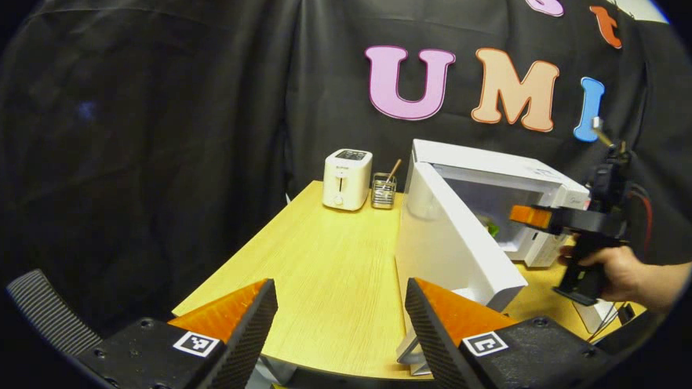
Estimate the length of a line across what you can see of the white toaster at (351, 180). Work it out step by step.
True size ≈ 12.9 cm
Endpoints: (323, 176), (368, 183)
Size in the image = sqrt((368 - 323)^2 + (183 - 176)^2) = 46 px
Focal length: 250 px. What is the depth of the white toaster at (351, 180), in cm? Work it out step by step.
Distance = focal length * true size / size in the image = 250 * 12.9 / 46 = 70.1 cm
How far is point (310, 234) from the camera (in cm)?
56.8
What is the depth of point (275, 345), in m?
0.261
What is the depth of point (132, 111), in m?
0.372
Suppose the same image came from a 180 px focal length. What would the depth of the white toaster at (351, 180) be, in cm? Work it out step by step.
Distance = focal length * true size / size in the image = 180 * 12.9 / 46 = 50.5 cm
